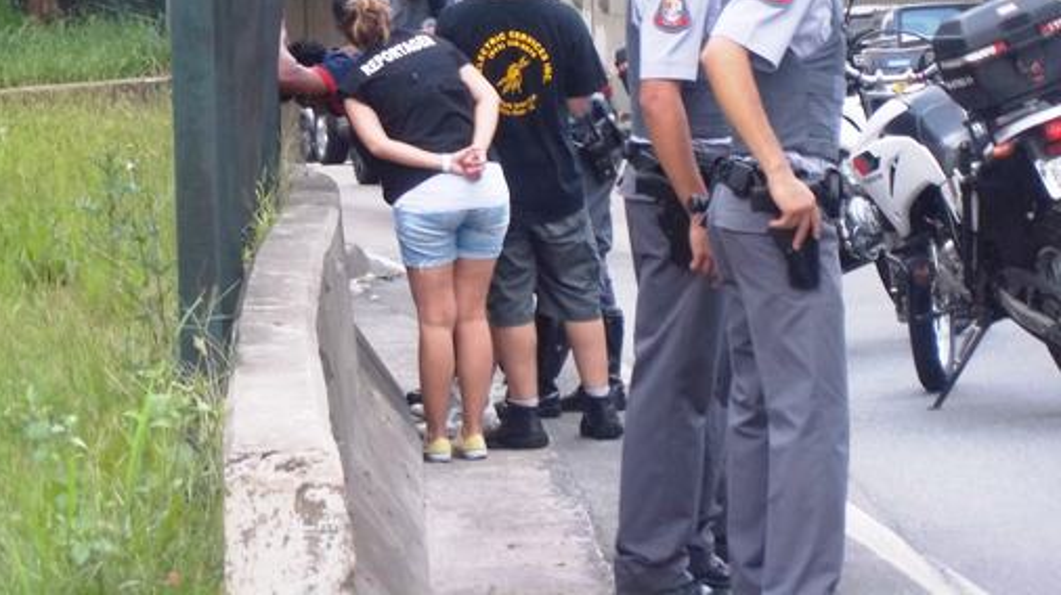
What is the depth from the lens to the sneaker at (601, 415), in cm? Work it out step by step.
Opposite edges: (607, 391), (607, 440)
True size parallel to the image plane ≈ 16.3 cm
Apparent size = 440 − 391 = 49 px
Focal length ≈ 5400 px
Distance = focal length × true size / apparent size = 5400 × 16.3 / 49 = 1796.3 cm
